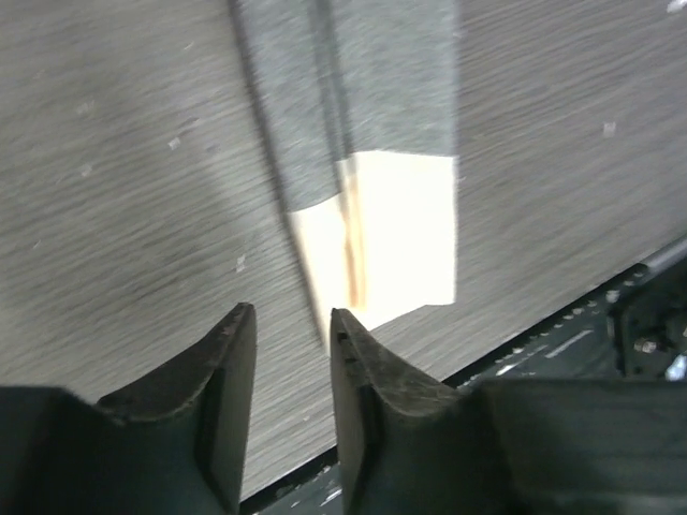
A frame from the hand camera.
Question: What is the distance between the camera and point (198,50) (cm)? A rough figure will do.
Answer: 17 cm

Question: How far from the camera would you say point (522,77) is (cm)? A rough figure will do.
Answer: 25 cm

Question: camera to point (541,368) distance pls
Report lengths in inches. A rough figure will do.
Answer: 12 in

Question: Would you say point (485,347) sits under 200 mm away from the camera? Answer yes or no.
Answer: No

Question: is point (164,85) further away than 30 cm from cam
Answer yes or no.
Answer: No

